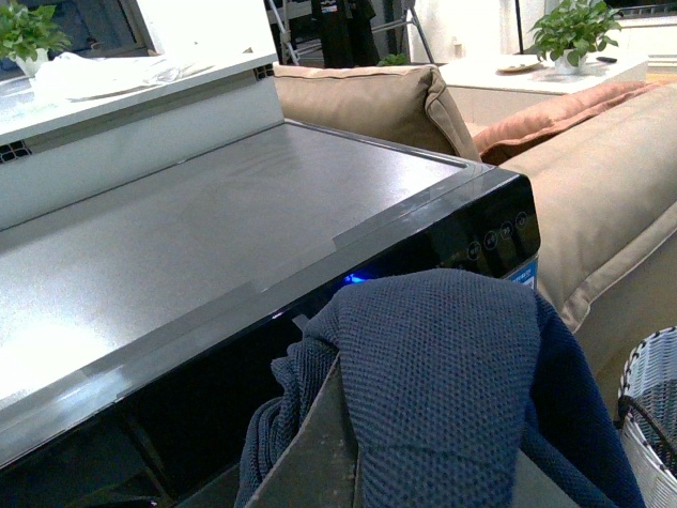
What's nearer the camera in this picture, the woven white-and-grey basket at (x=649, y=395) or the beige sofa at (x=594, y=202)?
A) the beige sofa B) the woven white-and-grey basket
A
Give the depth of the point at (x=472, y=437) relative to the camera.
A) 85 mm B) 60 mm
B
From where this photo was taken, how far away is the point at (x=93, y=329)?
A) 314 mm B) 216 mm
A
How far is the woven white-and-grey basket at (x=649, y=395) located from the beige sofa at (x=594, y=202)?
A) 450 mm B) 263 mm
A
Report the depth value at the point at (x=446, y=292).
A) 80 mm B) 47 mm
A
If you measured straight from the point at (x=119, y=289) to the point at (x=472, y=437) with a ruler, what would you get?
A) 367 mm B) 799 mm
A
